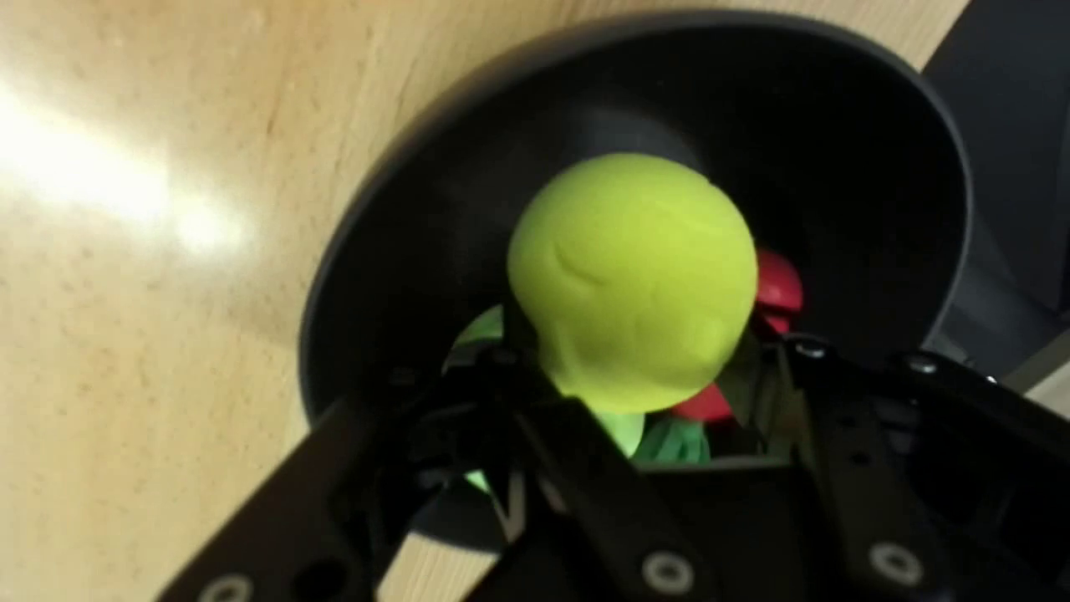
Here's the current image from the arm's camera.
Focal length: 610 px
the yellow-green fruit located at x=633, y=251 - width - 53 mm
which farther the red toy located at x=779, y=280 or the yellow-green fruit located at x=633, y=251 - the red toy
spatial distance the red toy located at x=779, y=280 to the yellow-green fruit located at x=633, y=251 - 82 mm
